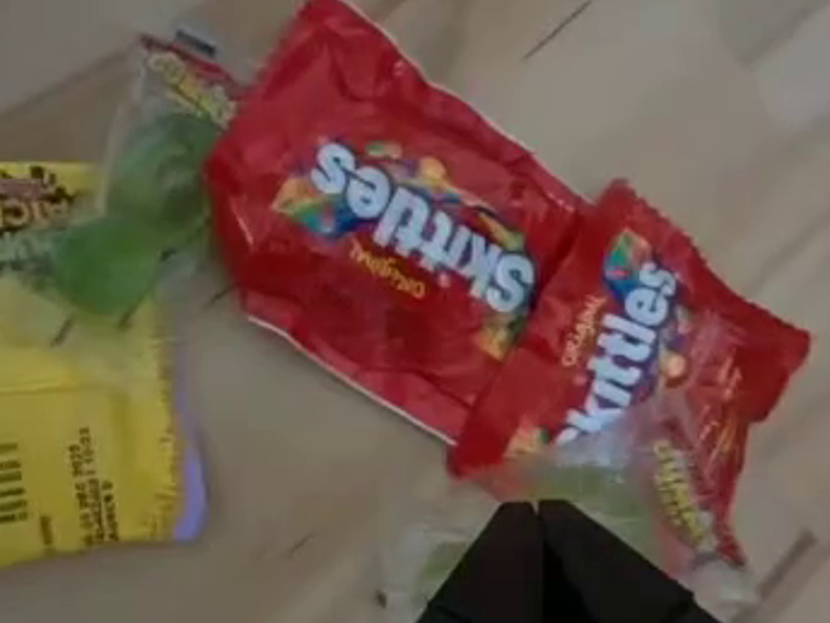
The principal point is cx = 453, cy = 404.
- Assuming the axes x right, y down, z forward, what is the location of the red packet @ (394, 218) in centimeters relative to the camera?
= -1.3, -4.1, 17.2
